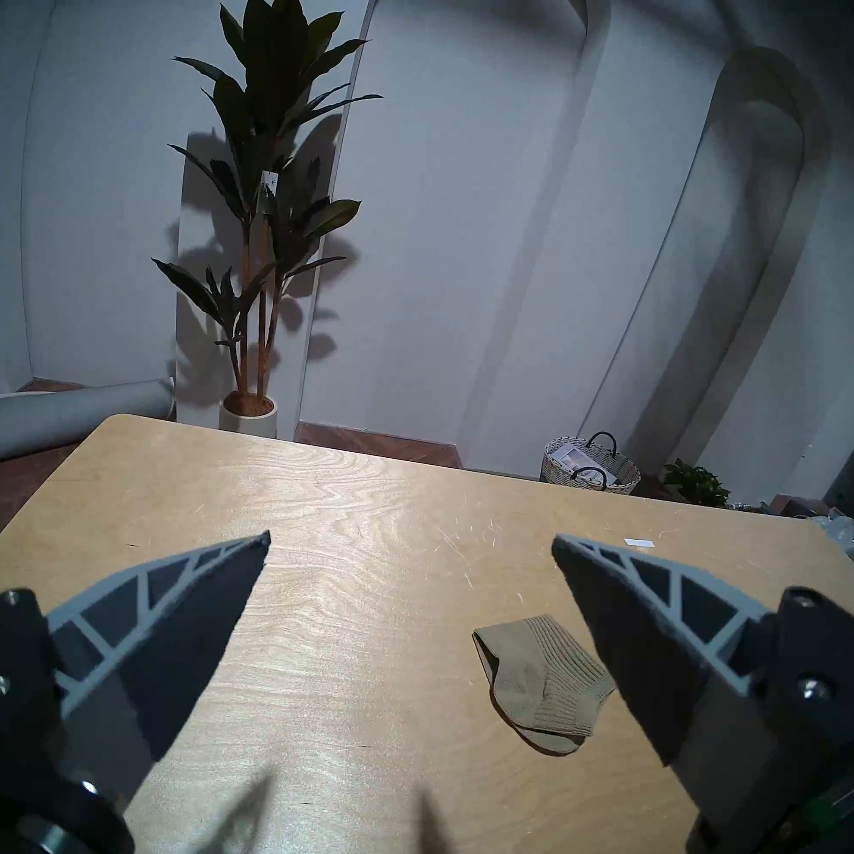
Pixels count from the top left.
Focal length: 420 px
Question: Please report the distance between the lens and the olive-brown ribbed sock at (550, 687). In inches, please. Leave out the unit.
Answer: 11.6

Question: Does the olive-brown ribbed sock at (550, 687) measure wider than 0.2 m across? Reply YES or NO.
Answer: NO

